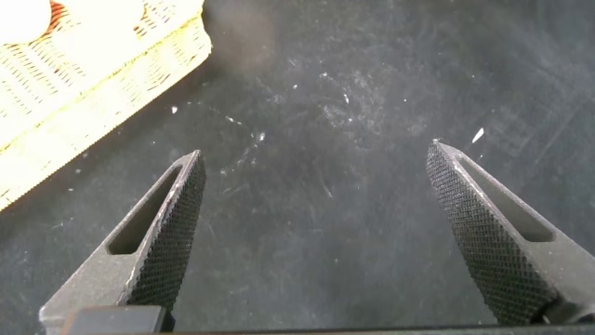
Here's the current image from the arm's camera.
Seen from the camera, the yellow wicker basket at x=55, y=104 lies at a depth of 22.1 centimetres.
